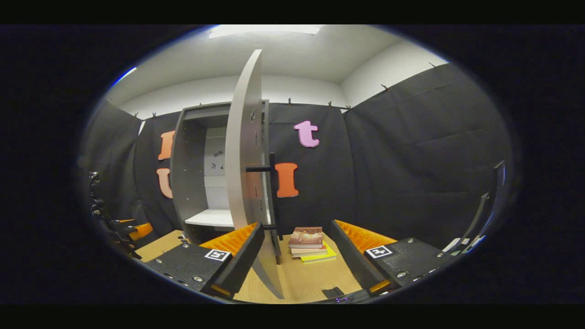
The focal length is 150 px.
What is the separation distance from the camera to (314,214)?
1033mm

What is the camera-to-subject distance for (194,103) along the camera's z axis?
4.061 feet

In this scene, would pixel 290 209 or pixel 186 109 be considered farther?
pixel 290 209

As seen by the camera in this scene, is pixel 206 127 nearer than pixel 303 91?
Yes

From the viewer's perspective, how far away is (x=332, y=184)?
108.1 cm

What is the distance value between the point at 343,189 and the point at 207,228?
1.03 meters

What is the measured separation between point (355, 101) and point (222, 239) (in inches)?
81.79

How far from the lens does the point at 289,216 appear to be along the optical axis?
1.02m

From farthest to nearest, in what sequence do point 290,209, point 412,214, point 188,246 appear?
point 290,209
point 412,214
point 188,246

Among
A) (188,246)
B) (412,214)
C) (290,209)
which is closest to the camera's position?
(188,246)

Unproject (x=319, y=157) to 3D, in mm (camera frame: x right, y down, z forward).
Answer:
(202, -90, 1107)

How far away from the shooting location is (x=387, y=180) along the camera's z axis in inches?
33.34

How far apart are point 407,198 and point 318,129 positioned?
35.50 inches

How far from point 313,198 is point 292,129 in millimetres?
636

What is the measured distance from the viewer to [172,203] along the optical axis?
80.3 centimetres

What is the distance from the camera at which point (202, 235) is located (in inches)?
24.64

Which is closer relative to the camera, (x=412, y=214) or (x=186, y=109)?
(x=186, y=109)

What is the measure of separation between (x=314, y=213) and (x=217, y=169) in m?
0.76

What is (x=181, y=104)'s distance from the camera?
118.7cm

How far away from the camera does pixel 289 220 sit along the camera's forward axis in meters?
1.01

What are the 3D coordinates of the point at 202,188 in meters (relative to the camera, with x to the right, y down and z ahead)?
(-0.538, 0.139, 0.730)

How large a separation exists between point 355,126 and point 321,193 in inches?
27.79

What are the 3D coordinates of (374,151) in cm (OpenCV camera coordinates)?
(60.0, -14.1, 95.1)
